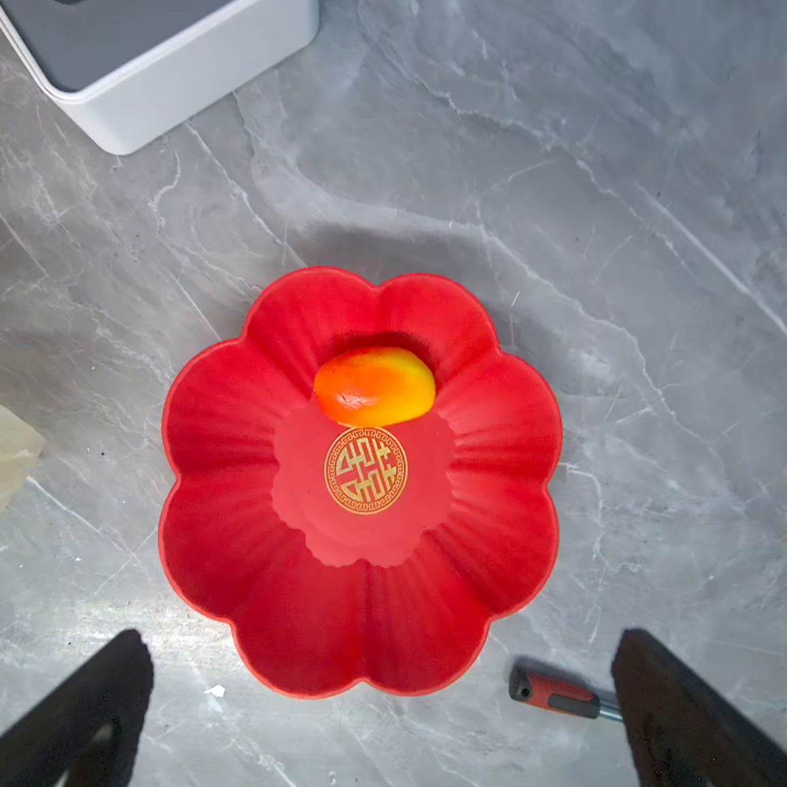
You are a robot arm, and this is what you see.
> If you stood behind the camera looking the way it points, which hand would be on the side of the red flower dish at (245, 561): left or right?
left
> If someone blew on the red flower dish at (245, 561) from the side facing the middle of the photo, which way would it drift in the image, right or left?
left
